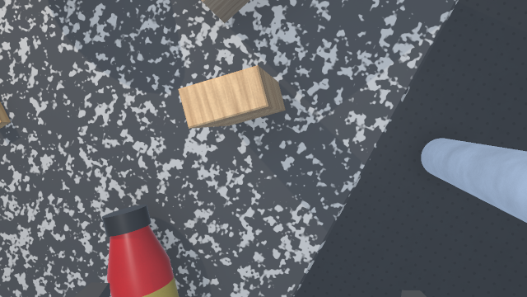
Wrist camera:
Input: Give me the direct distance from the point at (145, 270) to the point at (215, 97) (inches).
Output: Approx. 5.2 inches.
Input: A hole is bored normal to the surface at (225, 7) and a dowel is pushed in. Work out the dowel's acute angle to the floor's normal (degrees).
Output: Approx. 90°.
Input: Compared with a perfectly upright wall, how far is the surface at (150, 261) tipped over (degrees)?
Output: Approx. 32°.
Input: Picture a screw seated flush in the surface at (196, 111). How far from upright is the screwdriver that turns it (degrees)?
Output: Approx. 0°.
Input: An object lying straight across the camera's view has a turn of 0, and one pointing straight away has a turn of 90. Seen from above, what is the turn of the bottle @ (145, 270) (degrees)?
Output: Approx. 77°.
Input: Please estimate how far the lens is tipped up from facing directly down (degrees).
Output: Approx. 11°.
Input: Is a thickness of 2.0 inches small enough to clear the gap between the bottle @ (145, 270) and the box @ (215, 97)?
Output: Yep.
